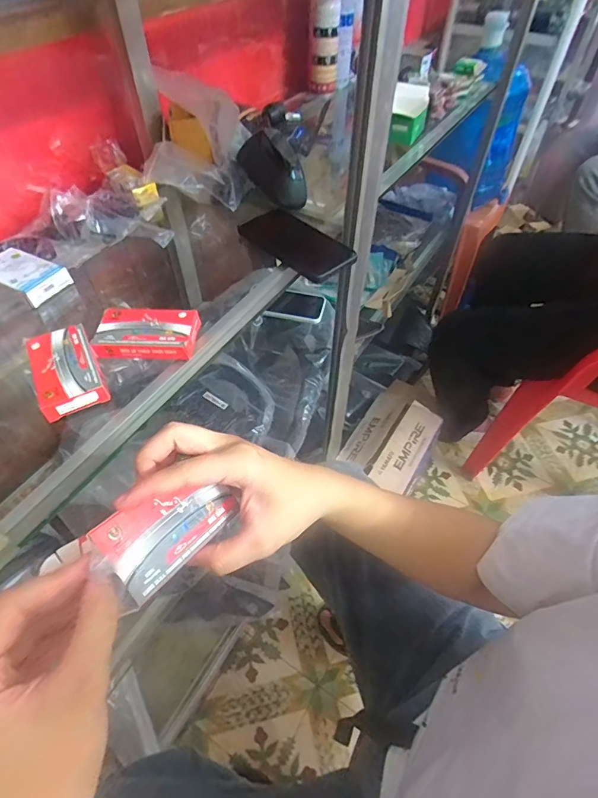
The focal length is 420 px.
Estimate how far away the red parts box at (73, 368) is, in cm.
40.9
